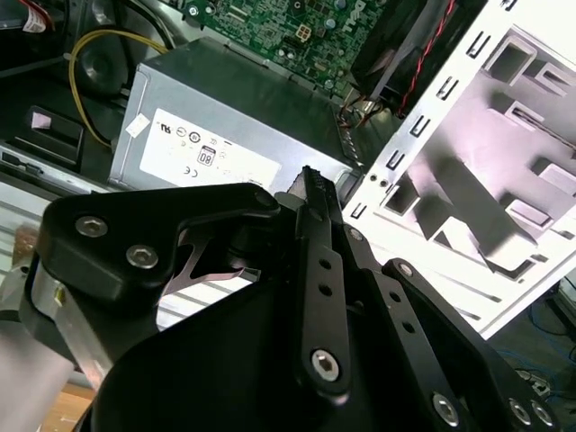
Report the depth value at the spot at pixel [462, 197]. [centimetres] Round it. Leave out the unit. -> 33
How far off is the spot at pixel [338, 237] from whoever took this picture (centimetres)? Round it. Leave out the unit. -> 13
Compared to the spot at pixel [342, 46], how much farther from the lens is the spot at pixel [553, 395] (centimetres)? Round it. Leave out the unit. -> 162
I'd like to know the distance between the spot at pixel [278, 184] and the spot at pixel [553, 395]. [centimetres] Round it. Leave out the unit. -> 246
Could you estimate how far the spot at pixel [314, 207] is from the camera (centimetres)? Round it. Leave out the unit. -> 13
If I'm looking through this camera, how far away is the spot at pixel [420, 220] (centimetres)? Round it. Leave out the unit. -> 40
